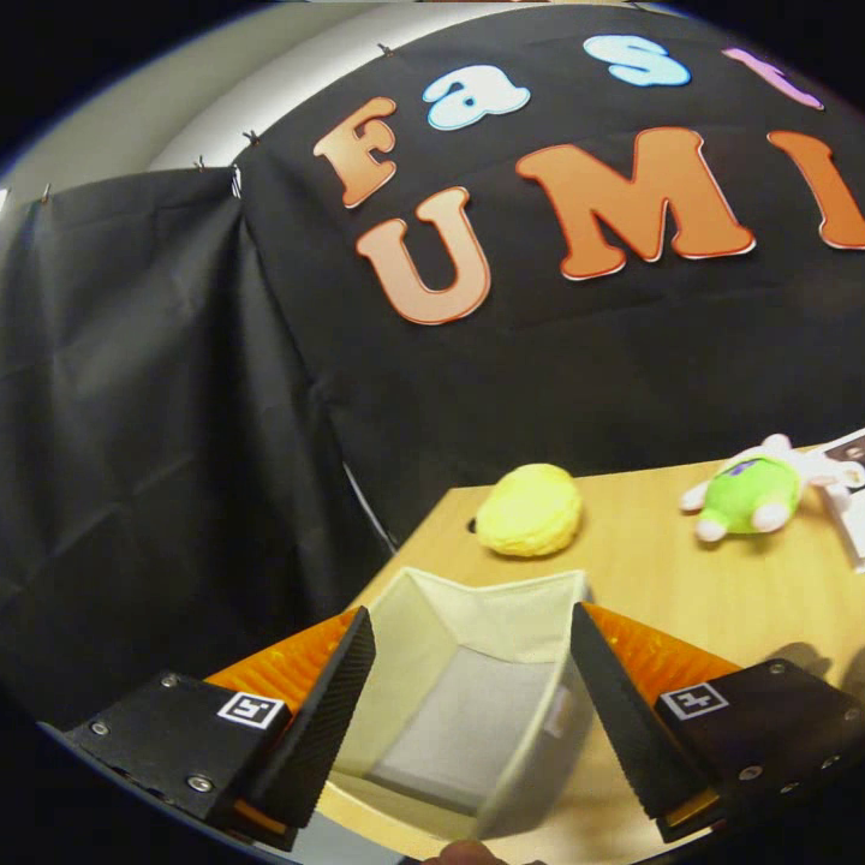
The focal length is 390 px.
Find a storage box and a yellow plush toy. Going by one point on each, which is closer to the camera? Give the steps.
Storage box: pixel (470, 709), depth ≈ 31.9 cm
Yellow plush toy: pixel (530, 509), depth ≈ 52.0 cm
Comparison: 31.9 < 52.0
Closer to the camera: storage box
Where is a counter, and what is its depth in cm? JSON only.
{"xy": [746, 601], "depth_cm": 31.8}
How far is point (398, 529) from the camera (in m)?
1.152
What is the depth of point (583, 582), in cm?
25.9
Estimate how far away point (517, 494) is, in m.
0.543
